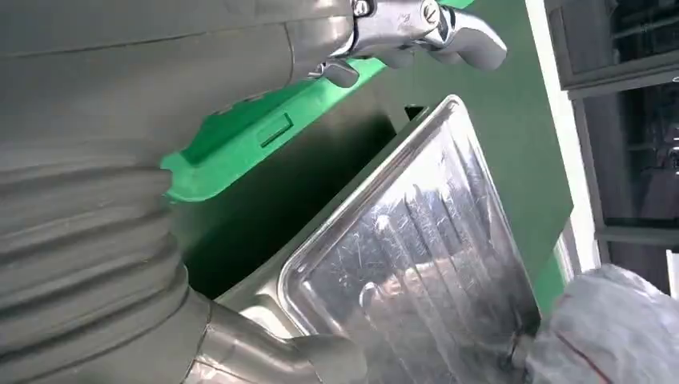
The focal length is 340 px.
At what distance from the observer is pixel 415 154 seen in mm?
258

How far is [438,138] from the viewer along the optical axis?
27.4 cm

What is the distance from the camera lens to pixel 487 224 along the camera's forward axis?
0.319 m

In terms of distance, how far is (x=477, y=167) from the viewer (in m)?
0.307

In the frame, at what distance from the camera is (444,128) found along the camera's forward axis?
279 mm

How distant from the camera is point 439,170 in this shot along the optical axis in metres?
0.276

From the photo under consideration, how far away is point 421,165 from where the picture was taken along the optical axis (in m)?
0.261
